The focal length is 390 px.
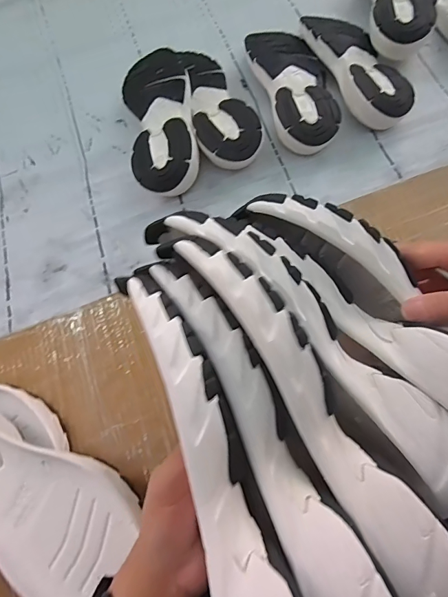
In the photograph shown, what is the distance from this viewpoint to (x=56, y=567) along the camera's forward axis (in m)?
0.311

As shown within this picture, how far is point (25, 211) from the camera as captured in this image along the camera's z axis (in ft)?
1.820

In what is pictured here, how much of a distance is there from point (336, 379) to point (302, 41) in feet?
1.869

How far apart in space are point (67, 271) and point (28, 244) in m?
0.075

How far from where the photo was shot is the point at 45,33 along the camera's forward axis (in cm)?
69.3

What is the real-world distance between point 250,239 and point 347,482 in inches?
5.46

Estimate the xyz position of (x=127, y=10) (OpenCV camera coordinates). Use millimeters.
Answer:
(-171, -515, 691)

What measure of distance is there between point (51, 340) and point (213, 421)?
0.999 ft

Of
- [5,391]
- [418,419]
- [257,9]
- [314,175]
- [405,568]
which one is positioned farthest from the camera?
[257,9]

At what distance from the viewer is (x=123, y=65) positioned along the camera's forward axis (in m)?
0.635

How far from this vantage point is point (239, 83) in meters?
0.592

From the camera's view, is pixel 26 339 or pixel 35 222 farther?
pixel 35 222

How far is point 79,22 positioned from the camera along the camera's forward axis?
695 mm

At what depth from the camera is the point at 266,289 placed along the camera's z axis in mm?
197

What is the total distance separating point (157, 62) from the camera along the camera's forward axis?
557mm

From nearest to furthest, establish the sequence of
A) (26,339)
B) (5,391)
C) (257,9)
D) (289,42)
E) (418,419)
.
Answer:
(418,419) < (5,391) < (26,339) < (289,42) < (257,9)

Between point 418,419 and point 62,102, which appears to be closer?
point 418,419

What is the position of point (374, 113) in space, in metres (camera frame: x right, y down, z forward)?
(0.196, -0.241, 0.491)

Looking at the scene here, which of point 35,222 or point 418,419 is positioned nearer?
point 418,419

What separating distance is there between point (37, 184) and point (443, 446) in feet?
1.921

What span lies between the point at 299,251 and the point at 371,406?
103 millimetres

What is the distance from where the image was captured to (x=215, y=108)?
0.525 m

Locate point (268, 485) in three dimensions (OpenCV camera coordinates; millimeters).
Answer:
(23, 94, 198)
